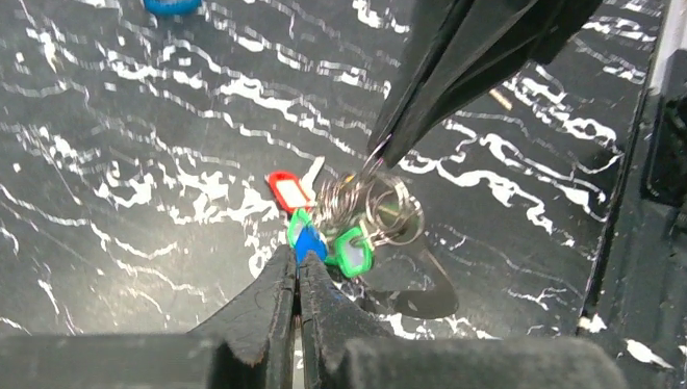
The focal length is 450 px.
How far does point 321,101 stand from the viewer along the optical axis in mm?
396

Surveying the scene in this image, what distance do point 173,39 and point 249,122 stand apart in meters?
0.127

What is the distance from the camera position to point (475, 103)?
41.6 centimetres

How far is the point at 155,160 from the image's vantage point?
0.344m

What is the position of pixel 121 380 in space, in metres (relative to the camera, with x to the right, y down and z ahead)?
(-0.016, 0.013, 0.030)

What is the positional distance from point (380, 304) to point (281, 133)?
6.31 inches

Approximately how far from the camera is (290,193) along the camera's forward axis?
1.115ft

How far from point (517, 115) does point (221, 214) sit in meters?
0.273

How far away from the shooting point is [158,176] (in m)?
0.337

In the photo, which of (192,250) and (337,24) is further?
(337,24)

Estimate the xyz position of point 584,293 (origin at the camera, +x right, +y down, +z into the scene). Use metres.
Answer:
(0.169, 0.070, 0.330)

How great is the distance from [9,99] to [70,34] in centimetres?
8.8

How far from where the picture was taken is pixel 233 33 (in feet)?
1.410

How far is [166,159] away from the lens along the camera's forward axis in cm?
34.5

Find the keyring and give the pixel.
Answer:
(387,207)

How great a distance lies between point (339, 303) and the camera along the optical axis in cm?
9.5

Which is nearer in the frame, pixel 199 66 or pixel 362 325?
pixel 362 325

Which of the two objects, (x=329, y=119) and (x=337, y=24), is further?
(x=337, y=24)

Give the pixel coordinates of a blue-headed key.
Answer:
[310, 245]
